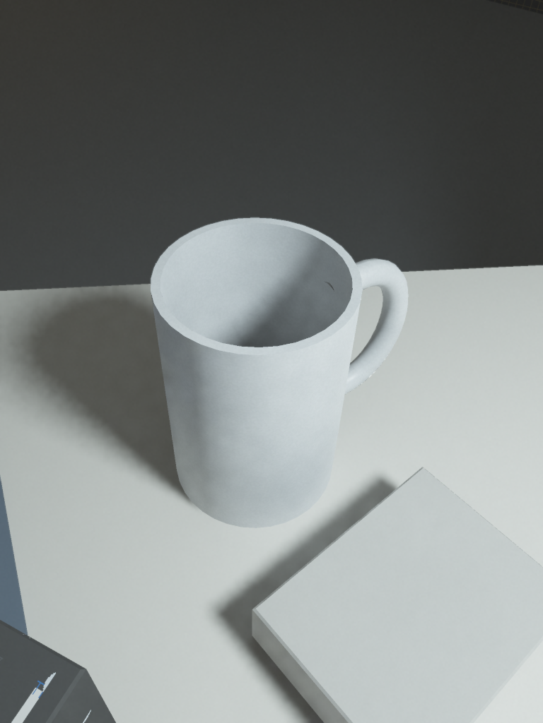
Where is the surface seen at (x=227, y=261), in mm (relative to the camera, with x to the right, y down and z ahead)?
(-16, -36, 232)

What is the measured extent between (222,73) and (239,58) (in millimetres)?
122

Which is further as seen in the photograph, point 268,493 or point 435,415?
point 435,415

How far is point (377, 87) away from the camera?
1.993 meters

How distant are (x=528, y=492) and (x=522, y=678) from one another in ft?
0.247

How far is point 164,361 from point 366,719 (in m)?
0.122

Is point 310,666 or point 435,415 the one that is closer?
point 310,666

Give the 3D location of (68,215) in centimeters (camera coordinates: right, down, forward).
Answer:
(-46.8, -33.7, 149.1)

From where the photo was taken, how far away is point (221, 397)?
0.196 m

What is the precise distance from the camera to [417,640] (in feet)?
0.657

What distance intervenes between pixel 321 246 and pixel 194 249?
0.141ft

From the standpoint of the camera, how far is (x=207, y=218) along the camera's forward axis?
1498 millimetres

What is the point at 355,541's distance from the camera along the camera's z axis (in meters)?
0.223

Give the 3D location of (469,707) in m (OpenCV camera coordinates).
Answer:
(0.057, 0.101, 0.188)

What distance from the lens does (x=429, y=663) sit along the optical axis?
196 mm

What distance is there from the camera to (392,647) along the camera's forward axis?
0.199 m

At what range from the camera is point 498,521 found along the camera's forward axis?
0.256 m

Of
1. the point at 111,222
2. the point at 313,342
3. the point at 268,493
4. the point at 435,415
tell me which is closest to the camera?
the point at 313,342

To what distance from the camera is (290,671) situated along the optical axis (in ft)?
0.677

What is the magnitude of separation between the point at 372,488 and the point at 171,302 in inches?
4.49

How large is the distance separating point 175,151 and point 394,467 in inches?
62.15

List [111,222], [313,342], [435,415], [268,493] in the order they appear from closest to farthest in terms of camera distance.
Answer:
1. [313,342]
2. [268,493]
3. [435,415]
4. [111,222]

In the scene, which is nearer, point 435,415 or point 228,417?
point 228,417
